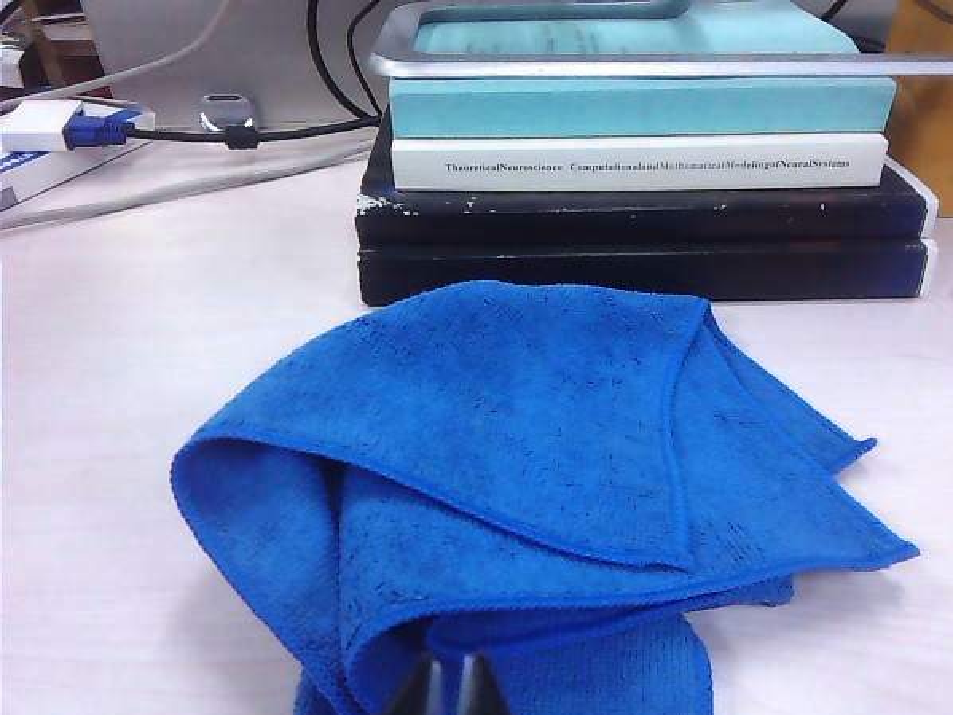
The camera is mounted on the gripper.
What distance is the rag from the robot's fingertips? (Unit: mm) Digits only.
133
